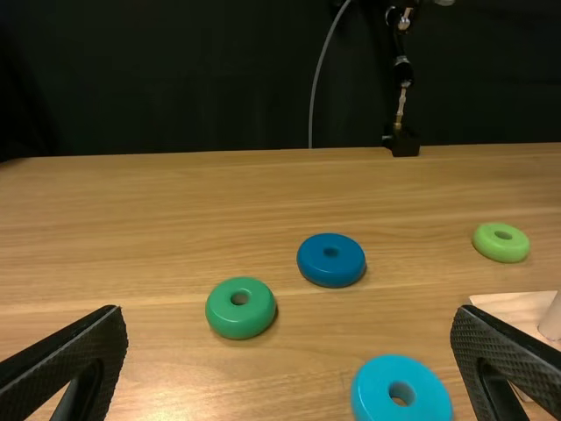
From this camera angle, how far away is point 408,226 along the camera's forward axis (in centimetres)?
41.0

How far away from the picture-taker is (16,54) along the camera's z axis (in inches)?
22.47

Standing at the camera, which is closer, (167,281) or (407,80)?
(167,281)

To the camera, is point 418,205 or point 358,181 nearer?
point 418,205

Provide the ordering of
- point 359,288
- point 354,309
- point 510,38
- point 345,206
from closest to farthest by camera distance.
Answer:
point 354,309, point 359,288, point 345,206, point 510,38

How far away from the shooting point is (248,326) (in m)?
0.266

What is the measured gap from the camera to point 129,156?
1.930ft

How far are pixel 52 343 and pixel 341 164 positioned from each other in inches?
20.73

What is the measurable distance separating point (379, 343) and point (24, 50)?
0.695 meters

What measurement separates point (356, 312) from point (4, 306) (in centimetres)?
31.0

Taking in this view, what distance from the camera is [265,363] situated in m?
0.254

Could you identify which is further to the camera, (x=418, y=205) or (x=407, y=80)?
(x=407, y=80)

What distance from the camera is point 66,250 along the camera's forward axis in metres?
0.368

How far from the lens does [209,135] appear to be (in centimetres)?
66.9

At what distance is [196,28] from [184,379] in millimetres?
546

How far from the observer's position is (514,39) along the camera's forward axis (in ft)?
2.138

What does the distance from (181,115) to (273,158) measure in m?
0.206

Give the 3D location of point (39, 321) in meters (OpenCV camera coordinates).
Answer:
(-0.206, 0.095, 0.287)

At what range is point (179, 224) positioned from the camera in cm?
41.2

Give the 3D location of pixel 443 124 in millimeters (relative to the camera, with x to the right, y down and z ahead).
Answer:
(341, -181, 728)

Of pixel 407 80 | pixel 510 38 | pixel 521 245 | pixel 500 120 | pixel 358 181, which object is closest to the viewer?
pixel 521 245

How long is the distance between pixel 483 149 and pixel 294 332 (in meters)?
0.541

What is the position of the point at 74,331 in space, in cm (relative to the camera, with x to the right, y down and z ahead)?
(-4.3, 2.5, 7.0)
